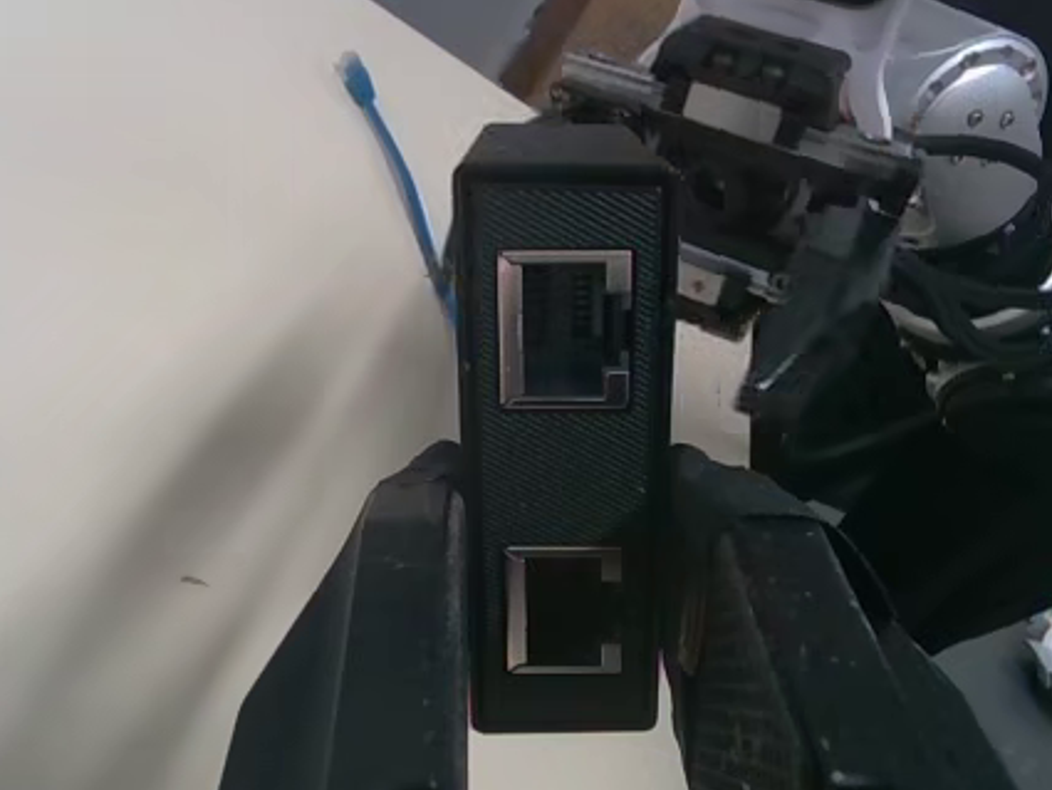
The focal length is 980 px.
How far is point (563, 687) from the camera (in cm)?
9.5
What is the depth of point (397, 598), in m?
0.072
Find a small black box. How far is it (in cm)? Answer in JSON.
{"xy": [563, 206], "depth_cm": 9.0}
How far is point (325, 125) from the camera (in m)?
0.474
